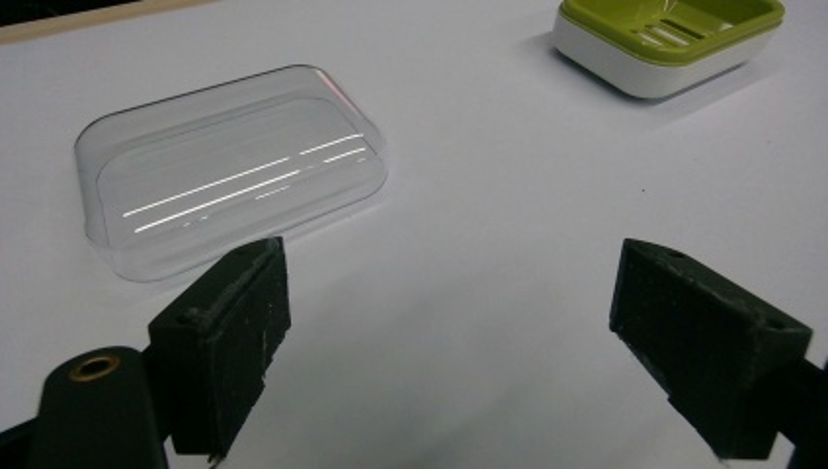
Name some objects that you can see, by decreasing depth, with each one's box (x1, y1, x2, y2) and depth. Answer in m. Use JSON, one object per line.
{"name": "green white soap dish", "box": [553, 0, 785, 98], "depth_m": 0.240}
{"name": "clear plastic lid", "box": [76, 66, 387, 281], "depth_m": 0.202}

